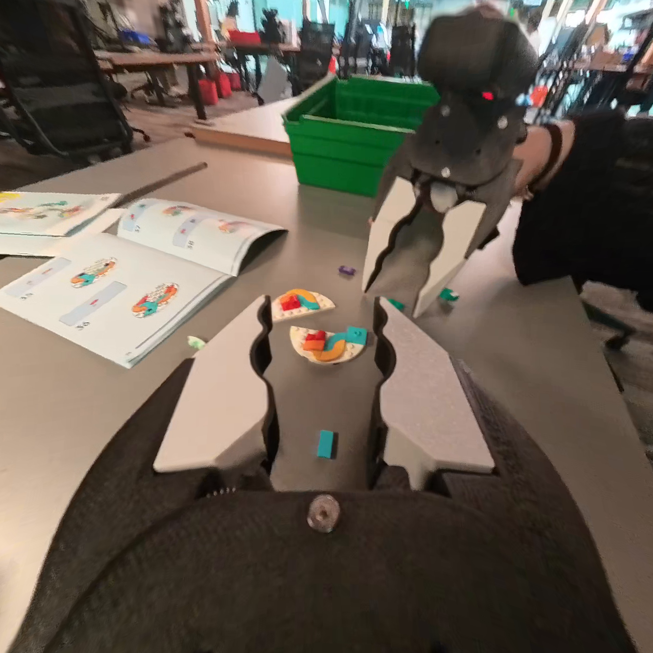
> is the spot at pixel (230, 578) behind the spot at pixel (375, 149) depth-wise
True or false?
False
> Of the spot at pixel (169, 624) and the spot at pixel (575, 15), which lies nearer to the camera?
The spot at pixel (169, 624) is closer to the camera.
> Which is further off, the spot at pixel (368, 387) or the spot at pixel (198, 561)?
I think the spot at pixel (368, 387).
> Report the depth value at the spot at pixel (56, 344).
216 millimeters.
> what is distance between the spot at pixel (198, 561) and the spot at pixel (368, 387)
Estimated: 166 millimeters.
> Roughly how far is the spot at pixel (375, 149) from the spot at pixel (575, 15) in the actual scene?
Best guess: 6382 millimeters.
